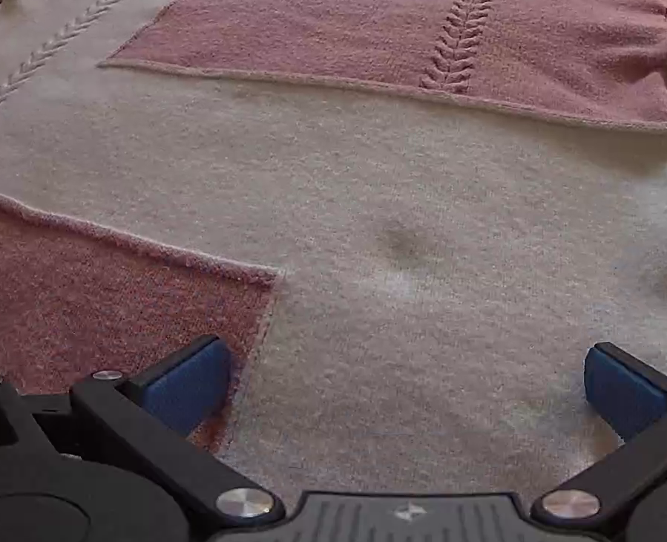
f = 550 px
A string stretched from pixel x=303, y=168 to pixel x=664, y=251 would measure 13.5 centimeters.
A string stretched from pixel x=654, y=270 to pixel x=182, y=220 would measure 16.5 centimeters.
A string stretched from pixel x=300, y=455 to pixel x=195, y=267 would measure 7.0 centimeters.
